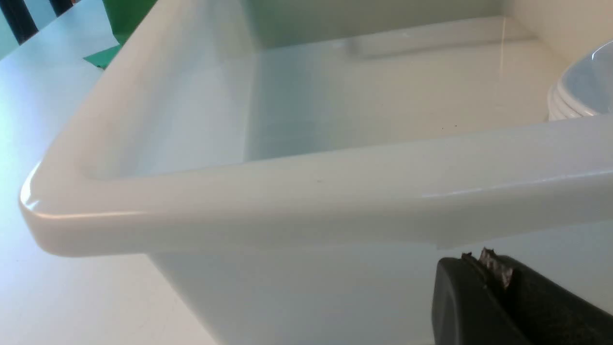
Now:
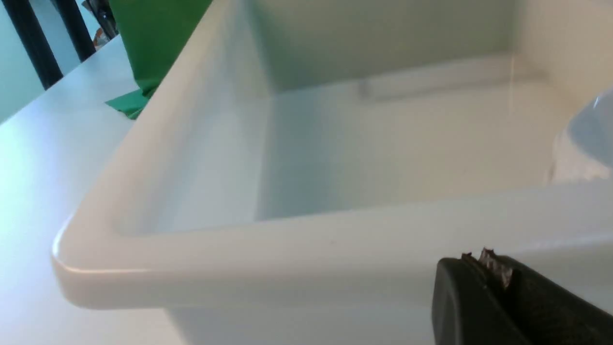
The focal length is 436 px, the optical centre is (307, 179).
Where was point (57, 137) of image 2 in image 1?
[32, 94]
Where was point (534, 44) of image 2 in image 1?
[528, 1]
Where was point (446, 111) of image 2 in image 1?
[437, 69]
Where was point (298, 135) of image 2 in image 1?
[285, 93]
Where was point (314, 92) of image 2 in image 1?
[302, 49]
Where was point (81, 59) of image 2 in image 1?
[57, 14]
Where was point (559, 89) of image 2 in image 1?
[551, 48]
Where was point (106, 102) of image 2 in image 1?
[84, 58]
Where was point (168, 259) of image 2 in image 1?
[145, 203]
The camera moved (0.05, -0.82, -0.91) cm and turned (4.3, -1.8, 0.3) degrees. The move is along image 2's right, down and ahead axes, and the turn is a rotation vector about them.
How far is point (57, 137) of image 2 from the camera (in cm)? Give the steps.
In image 1: (32, 94)
Lens distortion: small
Without the rotation = (32, 94) rotated by (-4.3, 1.8, -0.3) degrees = (53, 130)
Disparity in y = 130 - 137 = -7 px, too small to triangulate
Depth: about 60.4 cm
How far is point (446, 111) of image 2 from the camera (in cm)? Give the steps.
In image 1: (437, 69)
Lens distortion: small
Without the rotation = (437, 69) rotated by (-4.3, 1.8, -0.3) degrees = (449, 102)
Disparity in y = 102 - 111 = -9 px, too small to triangulate
Depth: about 50.7 cm
